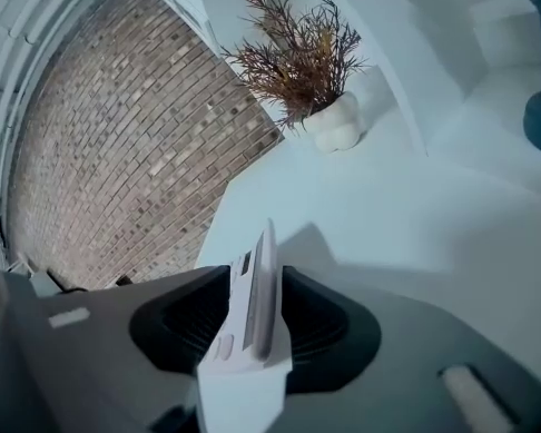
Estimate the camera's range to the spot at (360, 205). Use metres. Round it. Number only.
0.16
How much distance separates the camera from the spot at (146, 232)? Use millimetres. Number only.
1029
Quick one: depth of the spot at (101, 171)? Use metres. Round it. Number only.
0.80
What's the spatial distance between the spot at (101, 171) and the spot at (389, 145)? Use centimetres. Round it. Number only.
143
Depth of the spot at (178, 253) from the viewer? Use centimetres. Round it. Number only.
113
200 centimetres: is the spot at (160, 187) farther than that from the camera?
no
